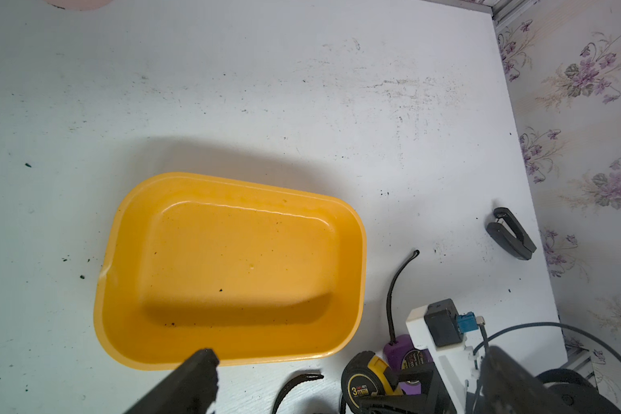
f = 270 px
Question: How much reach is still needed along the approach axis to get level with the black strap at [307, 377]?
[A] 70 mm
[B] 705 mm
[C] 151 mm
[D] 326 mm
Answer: C

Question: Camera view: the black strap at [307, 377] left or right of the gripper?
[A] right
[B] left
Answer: B

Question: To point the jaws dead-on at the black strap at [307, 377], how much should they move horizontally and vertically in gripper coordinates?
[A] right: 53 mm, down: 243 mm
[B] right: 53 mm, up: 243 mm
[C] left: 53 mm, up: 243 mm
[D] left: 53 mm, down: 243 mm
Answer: D

